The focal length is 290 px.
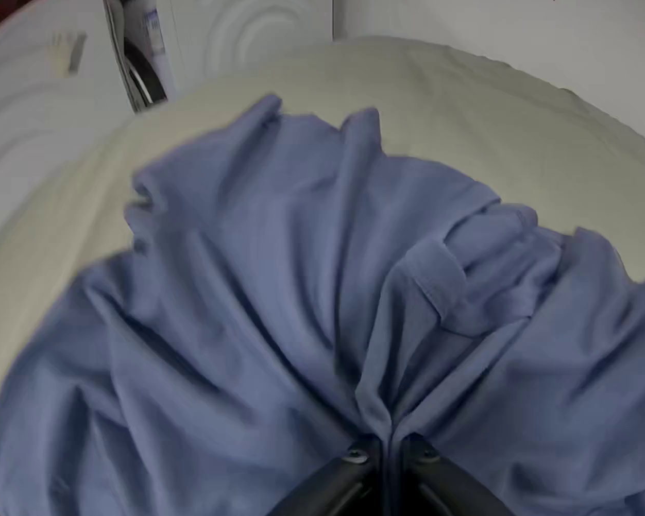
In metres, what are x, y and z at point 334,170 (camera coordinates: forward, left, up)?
(0.186, -0.006, 0.057)

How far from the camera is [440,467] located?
6.4 cm

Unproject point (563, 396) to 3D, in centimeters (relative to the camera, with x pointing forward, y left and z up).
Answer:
(8.9, -10.7, -6.0)

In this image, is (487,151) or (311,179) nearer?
(311,179)

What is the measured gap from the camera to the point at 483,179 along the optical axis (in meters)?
0.196

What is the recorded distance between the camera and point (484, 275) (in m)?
0.133

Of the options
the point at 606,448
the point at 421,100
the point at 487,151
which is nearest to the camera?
the point at 606,448

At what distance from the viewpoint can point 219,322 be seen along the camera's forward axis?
14.2cm

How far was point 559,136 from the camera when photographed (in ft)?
0.894

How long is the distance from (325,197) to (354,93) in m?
0.224

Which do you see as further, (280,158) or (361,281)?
(280,158)

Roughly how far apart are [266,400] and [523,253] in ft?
0.501

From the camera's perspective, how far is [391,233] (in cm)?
15.1

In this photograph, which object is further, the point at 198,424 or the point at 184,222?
the point at 184,222

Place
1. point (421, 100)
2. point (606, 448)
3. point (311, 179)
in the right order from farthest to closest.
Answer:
point (421, 100), point (311, 179), point (606, 448)

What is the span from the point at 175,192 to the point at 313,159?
103 mm

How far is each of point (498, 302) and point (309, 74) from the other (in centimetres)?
42.2

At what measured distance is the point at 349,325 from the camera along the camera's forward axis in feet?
0.433

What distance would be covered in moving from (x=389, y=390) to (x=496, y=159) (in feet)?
0.710

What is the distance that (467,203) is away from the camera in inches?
6.22

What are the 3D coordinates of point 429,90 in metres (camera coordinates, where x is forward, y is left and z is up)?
(0.337, -0.127, 0.229)

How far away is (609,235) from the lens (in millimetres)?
155

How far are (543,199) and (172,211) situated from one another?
272 millimetres
